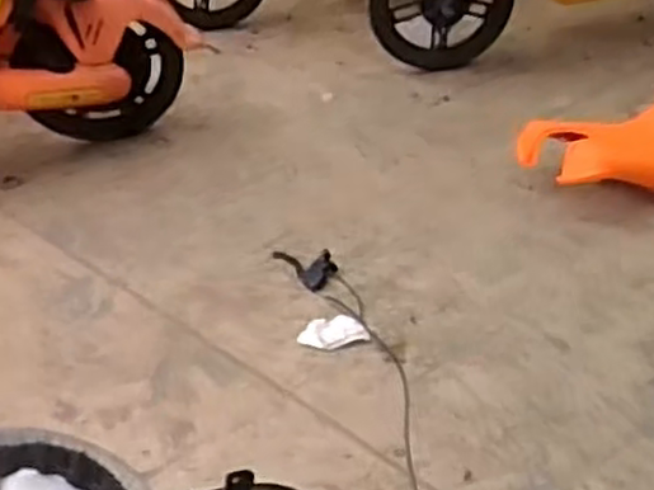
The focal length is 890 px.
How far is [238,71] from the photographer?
92.48 inches

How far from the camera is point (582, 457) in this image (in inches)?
45.26

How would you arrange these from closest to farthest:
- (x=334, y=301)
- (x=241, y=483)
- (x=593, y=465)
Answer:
(x=241, y=483), (x=593, y=465), (x=334, y=301)

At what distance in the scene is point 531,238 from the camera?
5.070ft

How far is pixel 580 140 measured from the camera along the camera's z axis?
1482 mm

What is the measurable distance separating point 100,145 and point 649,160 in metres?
1.23

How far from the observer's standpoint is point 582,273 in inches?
57.77

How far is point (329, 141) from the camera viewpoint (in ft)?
6.33

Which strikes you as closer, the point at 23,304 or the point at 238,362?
the point at 238,362

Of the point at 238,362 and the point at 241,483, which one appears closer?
the point at 241,483

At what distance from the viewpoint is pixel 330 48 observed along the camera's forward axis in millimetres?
2372

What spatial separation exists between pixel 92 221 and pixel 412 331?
0.73 metres

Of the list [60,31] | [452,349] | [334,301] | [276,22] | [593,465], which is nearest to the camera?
[593,465]

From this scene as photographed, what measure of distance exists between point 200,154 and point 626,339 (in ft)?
3.52

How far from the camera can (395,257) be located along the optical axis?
1.58 m

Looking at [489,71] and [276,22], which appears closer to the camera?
[489,71]

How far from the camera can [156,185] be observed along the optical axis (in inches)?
75.00

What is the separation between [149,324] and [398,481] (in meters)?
0.57

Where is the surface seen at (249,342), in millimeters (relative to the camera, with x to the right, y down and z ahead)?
(-123, 158, 1475)

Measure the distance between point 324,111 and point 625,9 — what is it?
744 mm

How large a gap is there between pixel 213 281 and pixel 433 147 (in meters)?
0.53

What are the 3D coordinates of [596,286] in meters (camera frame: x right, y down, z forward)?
(0.445, 0.068, 1.432)

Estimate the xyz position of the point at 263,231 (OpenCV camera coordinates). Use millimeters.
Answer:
(-116, -25, 1701)
